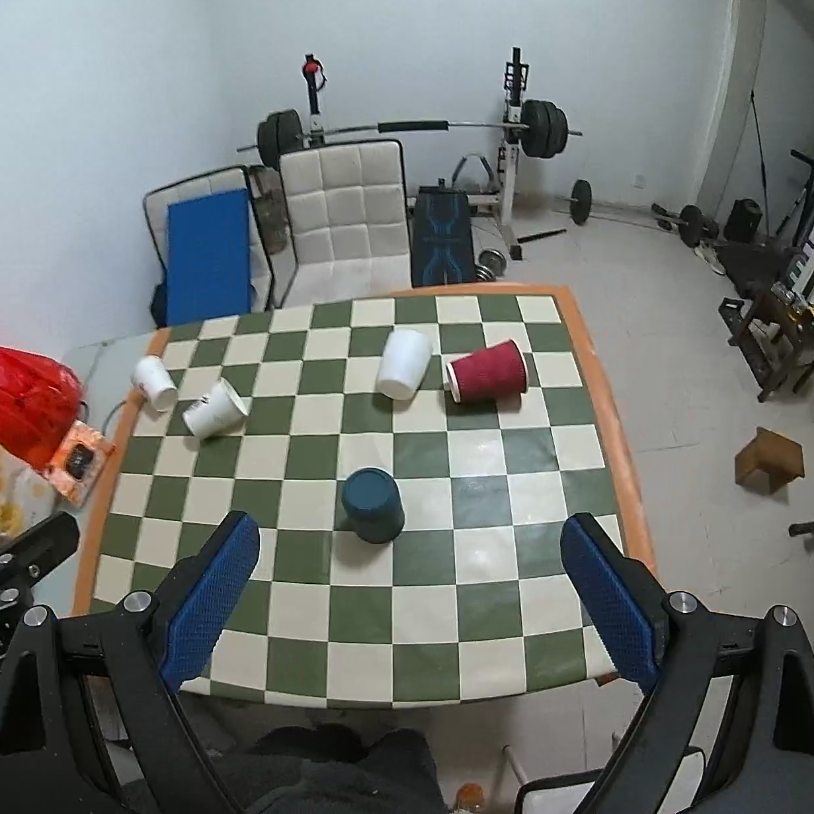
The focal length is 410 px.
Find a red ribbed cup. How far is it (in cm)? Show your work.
Position in the image: (488, 373)
Opposite edges: (450, 388), (525, 363)
Size in the image = sqrt((525 - 450)^2 + (388 - 363)^2) = 79 px
True size ≈ 12.4 cm
Depth = focal length * true size / size in the image = 410 * 12.4 / 79 = 64.4 cm
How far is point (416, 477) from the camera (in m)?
0.598
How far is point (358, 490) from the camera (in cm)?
48.3
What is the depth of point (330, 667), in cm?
44.5
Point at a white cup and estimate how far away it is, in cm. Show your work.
Position in the image: (405, 363)
Opposite edges: (392, 398), (415, 329)
Size in the image = sqrt((415 - 392)^2 + (398 - 329)^2) = 73 px
True size ≈ 12.1 cm
Depth = focal length * true size / size in the image = 410 * 12.1 / 73 = 68.0 cm
